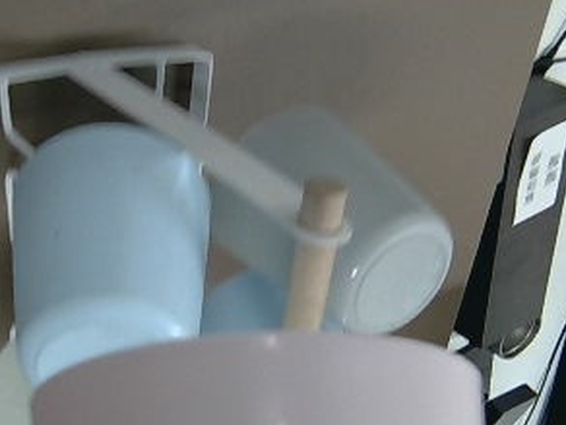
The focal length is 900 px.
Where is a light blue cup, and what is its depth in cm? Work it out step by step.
Location: (111, 200)
Endpoints: (14, 256), (204, 256)
Size in pixels = 204 - 14 = 190 px
Real size ≈ 6.6 cm
Distance = focal length × real size / size in pixels = 900 × 6.6 / 190 = 31.3 cm
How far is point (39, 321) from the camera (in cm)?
29.3
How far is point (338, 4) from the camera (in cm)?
47.0
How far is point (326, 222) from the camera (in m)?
0.283
